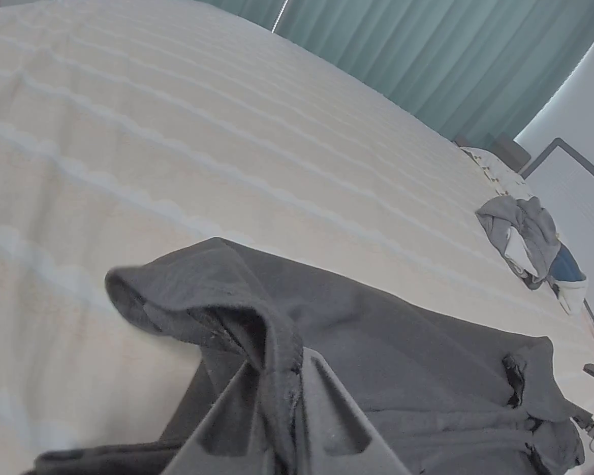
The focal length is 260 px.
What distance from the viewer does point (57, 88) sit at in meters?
0.182

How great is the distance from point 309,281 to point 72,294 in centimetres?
15.0

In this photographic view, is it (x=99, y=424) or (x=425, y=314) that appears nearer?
(x=99, y=424)

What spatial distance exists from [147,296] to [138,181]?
0.109 metres

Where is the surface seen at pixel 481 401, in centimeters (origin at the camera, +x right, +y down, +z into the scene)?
(16.2, 14.5, 18.3)

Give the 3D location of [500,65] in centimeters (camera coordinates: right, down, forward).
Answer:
(123.2, -99.3, 114.1)

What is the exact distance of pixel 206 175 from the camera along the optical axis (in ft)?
0.726

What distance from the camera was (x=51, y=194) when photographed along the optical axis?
13.5 centimetres

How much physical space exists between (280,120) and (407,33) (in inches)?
53.79

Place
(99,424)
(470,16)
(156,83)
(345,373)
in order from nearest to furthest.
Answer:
1. (99,424)
2. (345,373)
3. (156,83)
4. (470,16)

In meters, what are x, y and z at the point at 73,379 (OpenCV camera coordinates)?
(-0.104, 0.070, 0.091)

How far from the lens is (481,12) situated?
95.3 cm

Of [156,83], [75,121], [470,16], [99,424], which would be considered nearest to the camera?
[99,424]

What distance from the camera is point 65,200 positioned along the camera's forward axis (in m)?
0.139

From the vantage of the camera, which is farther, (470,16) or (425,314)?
(470,16)

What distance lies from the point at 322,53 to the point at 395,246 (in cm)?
143.0

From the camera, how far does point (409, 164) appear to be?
0.538 m

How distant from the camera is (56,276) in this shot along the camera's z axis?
0.372ft

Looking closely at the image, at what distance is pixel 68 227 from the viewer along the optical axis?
0.433 ft

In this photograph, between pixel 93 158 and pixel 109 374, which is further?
pixel 93 158

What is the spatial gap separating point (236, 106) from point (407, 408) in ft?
1.222

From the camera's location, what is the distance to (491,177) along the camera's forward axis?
1.077 meters

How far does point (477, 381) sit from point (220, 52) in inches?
26.17
